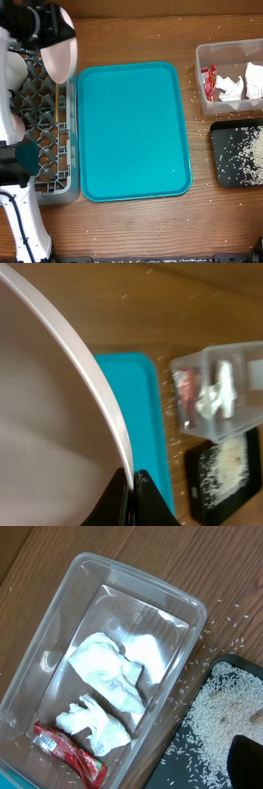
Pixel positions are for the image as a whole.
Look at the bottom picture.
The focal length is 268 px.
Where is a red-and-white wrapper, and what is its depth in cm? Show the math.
Location: (70, 754)
Opposite edges: (35, 724), (102, 782)
Size in pixels = sqrt((102 - 35)^2 + (782 - 724)^2) = 89 px
Physical size: about 13.7 cm
Distance = focal length * physical size / size in pixels = 268 * 13.7 / 89 = 41.3 cm
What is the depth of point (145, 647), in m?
0.417
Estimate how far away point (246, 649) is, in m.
0.378
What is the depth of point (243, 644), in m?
0.380
